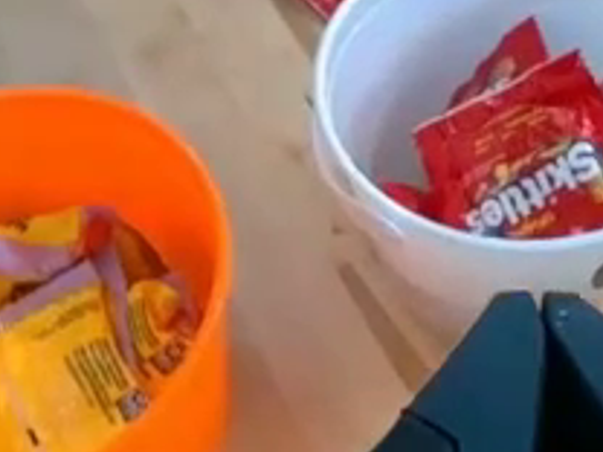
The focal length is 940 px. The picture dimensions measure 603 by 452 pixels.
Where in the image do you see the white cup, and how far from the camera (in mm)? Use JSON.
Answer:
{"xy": [511, 111], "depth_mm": 355}

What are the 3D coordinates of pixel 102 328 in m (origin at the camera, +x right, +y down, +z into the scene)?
(-0.066, 0.035, 0.342)

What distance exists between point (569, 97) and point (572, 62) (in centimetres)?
1.3

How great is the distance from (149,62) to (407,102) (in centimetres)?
16.1

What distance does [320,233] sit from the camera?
17.17 inches

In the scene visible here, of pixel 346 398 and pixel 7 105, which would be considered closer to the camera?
pixel 7 105

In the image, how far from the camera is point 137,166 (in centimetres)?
35.0

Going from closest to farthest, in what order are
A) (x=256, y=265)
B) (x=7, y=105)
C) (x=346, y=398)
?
(x=7, y=105) < (x=346, y=398) < (x=256, y=265)

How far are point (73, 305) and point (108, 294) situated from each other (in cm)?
1.3

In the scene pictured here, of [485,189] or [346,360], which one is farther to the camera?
[346,360]

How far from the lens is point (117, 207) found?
14.57 inches

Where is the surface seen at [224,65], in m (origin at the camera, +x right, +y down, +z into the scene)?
(-0.038, -0.083, 0.495)

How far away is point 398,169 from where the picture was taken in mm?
409

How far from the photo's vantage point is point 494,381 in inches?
3.15

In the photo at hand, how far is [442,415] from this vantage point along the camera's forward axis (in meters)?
0.07

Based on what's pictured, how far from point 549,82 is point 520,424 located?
0.964 feet

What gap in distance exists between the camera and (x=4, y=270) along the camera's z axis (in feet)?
1.19

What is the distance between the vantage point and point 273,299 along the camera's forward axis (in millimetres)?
421
